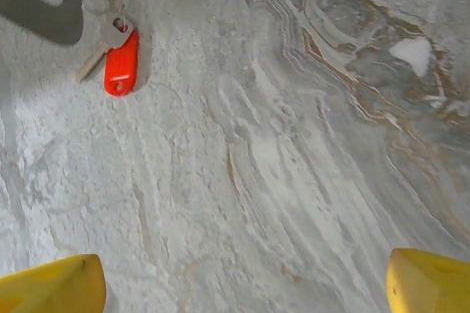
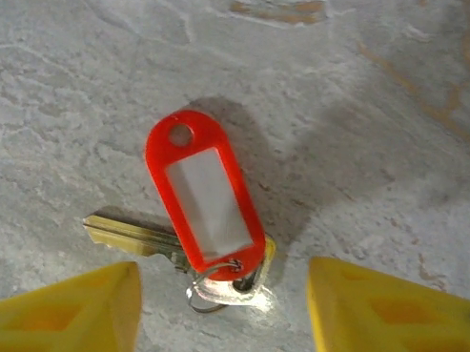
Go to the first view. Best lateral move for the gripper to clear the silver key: right.
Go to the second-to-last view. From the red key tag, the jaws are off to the right as seen in the photo.
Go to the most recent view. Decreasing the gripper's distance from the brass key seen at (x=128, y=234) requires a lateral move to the left.
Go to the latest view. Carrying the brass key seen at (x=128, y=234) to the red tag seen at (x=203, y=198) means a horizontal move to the right in the frame.
